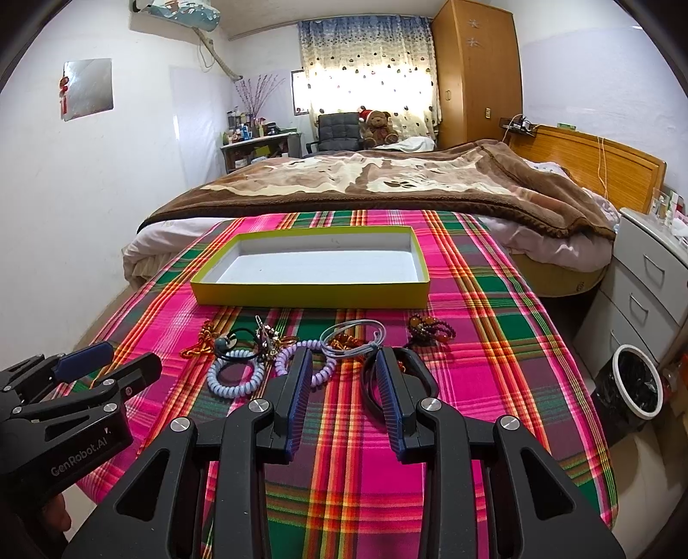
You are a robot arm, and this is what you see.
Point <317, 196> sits 68.2 centimeters from the camera.
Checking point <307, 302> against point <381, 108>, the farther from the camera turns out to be point <381, 108>.
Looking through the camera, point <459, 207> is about 60.3 centimeters away.
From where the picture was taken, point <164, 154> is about 142.4 centimeters away.
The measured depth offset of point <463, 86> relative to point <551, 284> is 79.2 centimeters.
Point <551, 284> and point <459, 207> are 40.2 centimeters apart.
